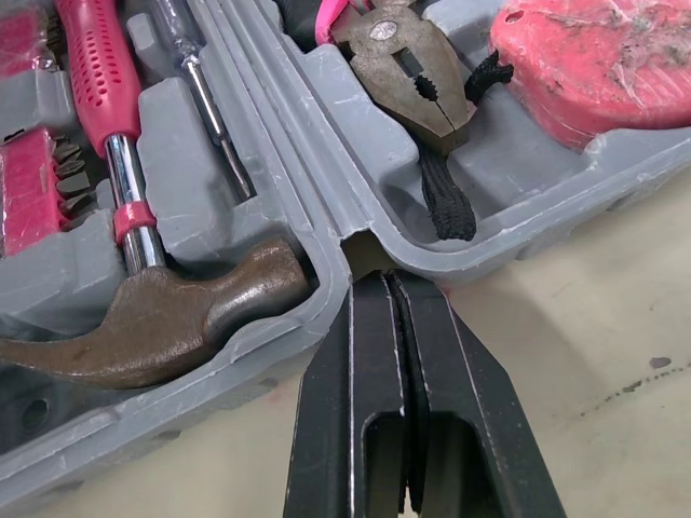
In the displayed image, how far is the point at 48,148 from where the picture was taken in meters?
0.14

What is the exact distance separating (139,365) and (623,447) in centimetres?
10.4

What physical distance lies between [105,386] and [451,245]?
0.09 m

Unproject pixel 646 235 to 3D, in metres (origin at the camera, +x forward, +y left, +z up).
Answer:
(0.098, -0.071, 0.006)

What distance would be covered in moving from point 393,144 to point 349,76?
27 mm

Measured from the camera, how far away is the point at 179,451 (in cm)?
10.3

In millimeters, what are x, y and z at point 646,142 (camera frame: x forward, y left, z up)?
(91, -66, 26)

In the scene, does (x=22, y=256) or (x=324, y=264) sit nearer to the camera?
(x=324, y=264)

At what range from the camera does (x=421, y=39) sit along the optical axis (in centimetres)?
11.6

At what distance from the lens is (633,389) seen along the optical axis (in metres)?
0.09

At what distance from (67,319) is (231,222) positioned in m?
0.05

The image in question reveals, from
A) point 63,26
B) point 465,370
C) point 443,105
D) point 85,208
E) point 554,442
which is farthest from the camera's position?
point 63,26

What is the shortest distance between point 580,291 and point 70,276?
12.9 centimetres

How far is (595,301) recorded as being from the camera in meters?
0.10

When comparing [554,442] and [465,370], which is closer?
[465,370]

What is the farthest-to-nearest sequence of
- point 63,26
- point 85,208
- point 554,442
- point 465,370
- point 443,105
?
point 63,26 > point 85,208 > point 443,105 > point 554,442 > point 465,370

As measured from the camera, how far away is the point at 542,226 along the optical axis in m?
0.09

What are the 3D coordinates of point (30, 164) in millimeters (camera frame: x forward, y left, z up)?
(132, 99, 30)

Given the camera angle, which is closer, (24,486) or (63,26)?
(24,486)

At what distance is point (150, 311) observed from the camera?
0.328 ft

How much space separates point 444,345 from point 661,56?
89 mm

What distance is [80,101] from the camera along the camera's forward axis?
0.14 meters

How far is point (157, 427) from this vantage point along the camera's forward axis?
92 mm
